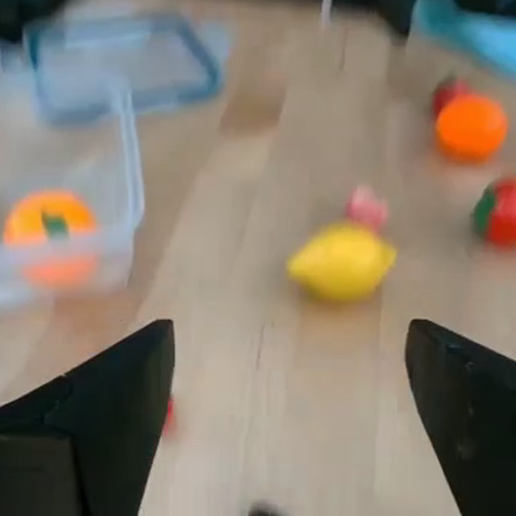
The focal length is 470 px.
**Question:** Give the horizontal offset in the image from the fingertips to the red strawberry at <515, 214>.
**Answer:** right by 16.3 cm

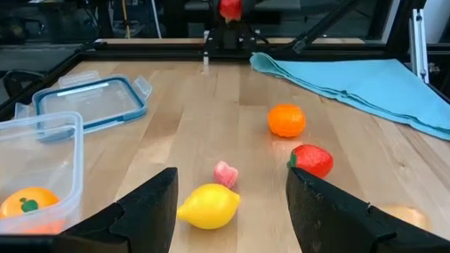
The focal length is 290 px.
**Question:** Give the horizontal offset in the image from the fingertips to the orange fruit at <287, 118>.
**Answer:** right by 10.0 cm

